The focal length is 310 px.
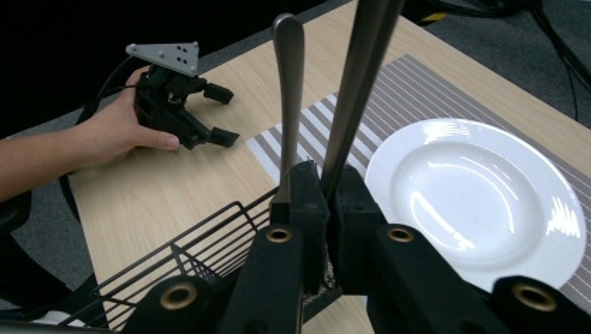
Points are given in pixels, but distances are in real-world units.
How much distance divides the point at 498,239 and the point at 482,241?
0.053ft

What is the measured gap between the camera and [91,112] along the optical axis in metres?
0.372

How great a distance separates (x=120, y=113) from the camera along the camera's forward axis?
358 mm

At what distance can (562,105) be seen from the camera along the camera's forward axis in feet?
3.870

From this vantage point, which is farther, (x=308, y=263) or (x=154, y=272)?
(x=154, y=272)

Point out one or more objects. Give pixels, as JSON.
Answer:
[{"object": "metal handle", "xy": [358, 87]}]

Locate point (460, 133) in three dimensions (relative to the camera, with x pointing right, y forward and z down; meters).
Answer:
(0.198, 0.368, -0.040)

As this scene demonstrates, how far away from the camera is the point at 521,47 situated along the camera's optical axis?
1364 millimetres

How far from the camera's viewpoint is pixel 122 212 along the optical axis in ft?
1.258

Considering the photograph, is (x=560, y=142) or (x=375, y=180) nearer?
(x=375, y=180)

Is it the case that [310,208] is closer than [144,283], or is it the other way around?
[310,208]

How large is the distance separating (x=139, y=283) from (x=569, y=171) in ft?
1.686

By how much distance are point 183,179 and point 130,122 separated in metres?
0.094

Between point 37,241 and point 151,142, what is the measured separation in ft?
3.436

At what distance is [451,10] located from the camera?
150.5 centimetres

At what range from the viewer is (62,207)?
112.2 centimetres

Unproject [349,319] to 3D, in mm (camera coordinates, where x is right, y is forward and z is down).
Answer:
(54, 302, 150)

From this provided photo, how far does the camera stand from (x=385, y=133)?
0.416 meters
